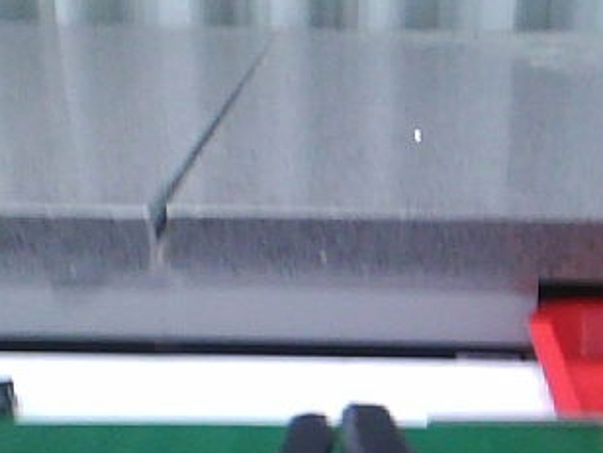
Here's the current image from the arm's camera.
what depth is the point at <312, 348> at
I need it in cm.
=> That's 58.8 cm.
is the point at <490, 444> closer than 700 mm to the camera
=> Yes
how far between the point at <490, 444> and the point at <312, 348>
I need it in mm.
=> Around 233 mm.
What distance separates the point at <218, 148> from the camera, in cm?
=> That's 65.0 cm.
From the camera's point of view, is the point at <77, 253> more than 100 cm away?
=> No
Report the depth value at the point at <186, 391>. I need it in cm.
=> Approximately 54.6 cm.
